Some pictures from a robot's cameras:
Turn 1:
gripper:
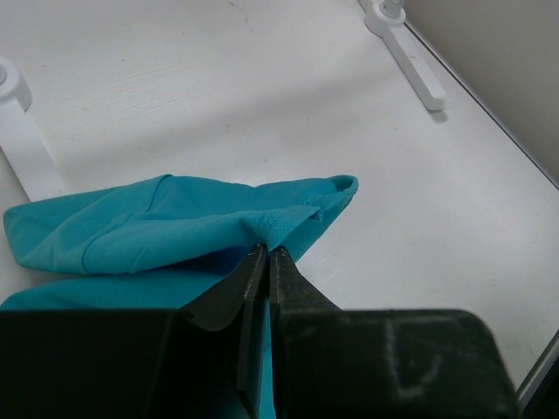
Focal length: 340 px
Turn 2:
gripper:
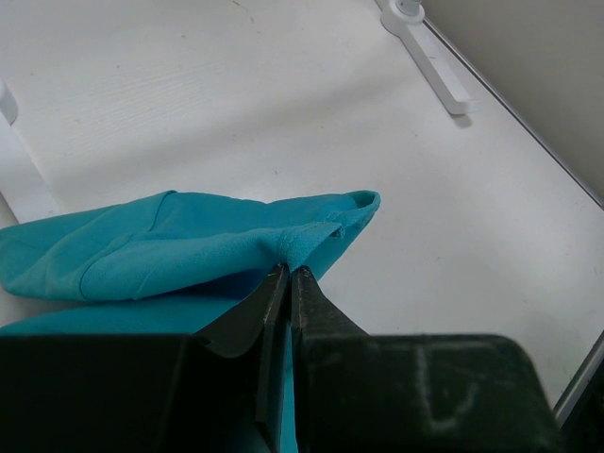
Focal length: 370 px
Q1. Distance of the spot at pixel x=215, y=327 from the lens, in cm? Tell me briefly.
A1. Depth: 8.4 cm.

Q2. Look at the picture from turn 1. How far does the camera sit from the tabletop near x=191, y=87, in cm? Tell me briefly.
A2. Approximately 39.0 cm.

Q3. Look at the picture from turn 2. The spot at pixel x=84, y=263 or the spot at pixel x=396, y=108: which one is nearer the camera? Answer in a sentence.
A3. That would be the spot at pixel x=84, y=263.

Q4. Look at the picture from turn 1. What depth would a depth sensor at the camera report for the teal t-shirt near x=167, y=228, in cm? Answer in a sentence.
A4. Its depth is about 22.4 cm.

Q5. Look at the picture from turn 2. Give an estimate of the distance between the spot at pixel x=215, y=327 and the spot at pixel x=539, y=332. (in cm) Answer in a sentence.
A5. I'd say 41.4 cm.

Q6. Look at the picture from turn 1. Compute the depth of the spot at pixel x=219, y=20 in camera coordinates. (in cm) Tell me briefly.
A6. Approximately 44.7 cm.

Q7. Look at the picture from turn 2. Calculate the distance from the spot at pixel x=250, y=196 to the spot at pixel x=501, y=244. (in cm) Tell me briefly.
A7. Somewhere around 29.0 cm.

